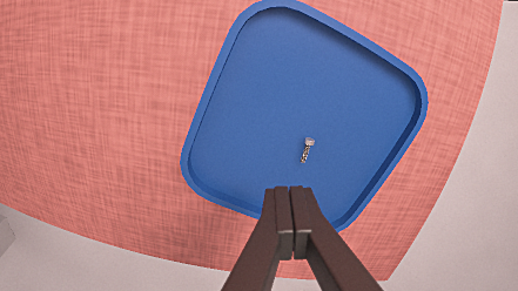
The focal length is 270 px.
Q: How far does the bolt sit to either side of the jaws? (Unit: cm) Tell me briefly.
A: Probably 2.7 cm to the right.
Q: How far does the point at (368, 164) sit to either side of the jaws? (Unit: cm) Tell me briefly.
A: Probably 9.4 cm to the right.
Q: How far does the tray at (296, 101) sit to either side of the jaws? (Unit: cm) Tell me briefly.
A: Probably 1.6 cm to the right.
